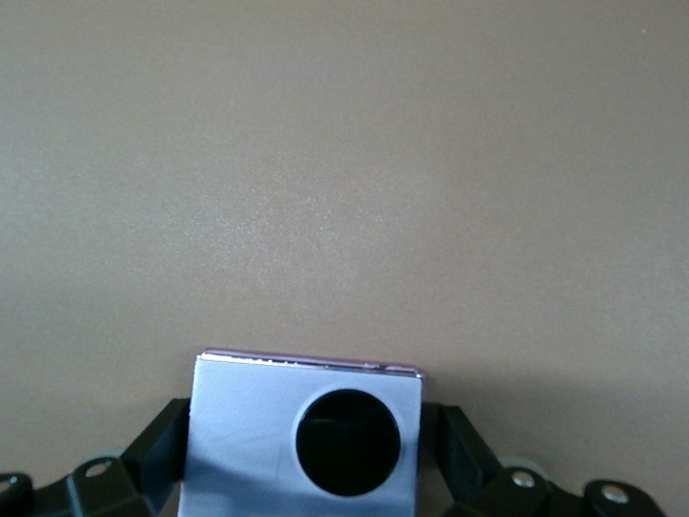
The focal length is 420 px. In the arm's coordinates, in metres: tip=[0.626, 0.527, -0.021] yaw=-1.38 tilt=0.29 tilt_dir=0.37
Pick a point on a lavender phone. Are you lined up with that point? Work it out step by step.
Lavender phone: at (307, 430)
Spot straight below the gripper: (319, 411)
Error right in the picture ≈ 0.001 m
Error up in the picture ≈ 0.002 m
Picture right, in the arm's axes = (cos(yaw), sin(yaw)) = (cos(-1.38), sin(-1.38)) = (0.190, -0.982)
Picture up, in the arm's axes = (-sin(yaw), cos(yaw)) = (0.982, 0.190)
Move = error right × picture right + error up × picture up = 0.001 × (0.190, -0.982) + 0.002 × (0.982, 0.190) = (0.002, -0.001) m
New position = tip + move = (0.626, 0.527) + (0.002, -0.001) = (0.628, 0.526) m
Length of the move = √(0.002² + (-0.001)²) = 0.002 m
Lined up (within 0.02 m)? 0.002 < 0.02, so yes
